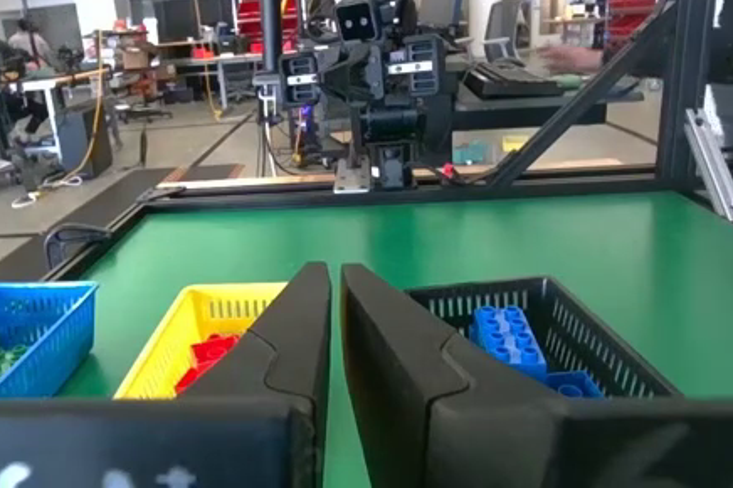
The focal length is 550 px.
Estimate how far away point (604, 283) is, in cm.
43.3
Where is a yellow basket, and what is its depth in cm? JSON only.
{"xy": [219, 308], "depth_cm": 41.8}
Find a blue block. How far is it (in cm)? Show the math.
Pixel: (503, 334)
Edges: (475, 317), (541, 350)
Size in the image = √((541 − 475)² + (350 − 317)²) = 74 px
Physical size ≈ 4.4 cm
Distance from the camera = focal length × physical size / size in the image = 550 × 4.4 / 74 = 32.7 cm
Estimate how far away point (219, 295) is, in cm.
41.7
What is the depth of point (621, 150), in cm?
70.4
